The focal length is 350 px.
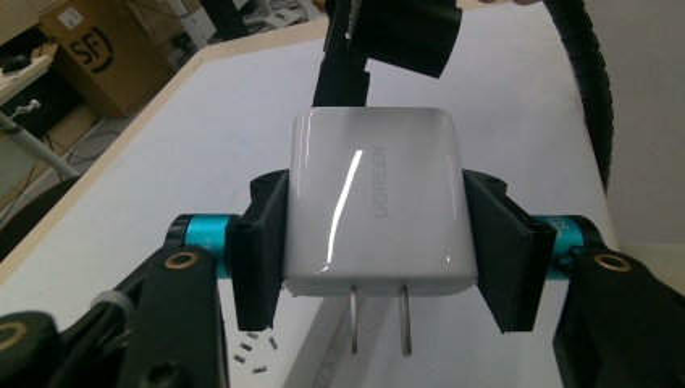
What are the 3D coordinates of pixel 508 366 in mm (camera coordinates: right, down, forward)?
(79, 83, 167)

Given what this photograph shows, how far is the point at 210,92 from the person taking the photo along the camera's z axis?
483mm

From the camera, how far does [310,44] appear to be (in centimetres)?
48.6

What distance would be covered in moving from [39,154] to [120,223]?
1542 millimetres

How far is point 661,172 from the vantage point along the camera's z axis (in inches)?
32.67

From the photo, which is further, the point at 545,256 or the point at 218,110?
the point at 218,110

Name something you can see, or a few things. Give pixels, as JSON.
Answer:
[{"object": "white charger block", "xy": [375, 201]}]

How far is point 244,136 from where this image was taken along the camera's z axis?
0.378 meters

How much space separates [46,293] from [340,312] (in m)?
0.286

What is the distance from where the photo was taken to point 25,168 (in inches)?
57.59

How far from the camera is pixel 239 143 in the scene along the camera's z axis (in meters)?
0.373

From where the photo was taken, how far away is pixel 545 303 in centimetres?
18.1

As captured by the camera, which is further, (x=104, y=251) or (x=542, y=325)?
(x=104, y=251)

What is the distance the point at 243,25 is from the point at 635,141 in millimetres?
1332

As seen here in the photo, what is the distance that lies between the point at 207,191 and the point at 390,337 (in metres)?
0.226

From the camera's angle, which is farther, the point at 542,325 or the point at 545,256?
the point at 542,325

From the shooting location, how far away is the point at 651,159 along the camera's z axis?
0.859 m

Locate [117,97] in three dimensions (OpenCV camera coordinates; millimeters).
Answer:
(-1392, -593, 2145)
